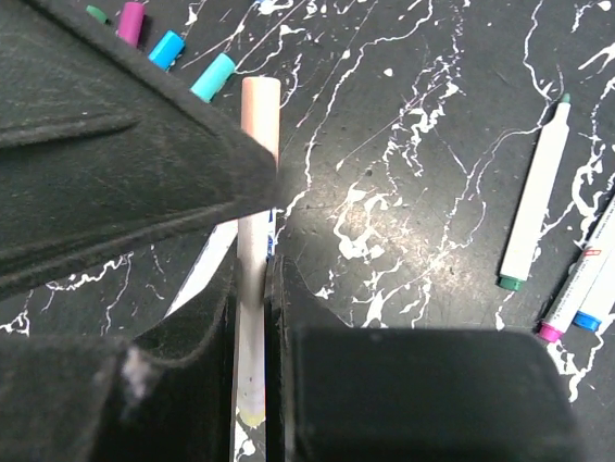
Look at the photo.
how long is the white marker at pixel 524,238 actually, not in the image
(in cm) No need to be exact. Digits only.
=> 11
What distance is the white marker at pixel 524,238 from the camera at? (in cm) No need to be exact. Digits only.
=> 23
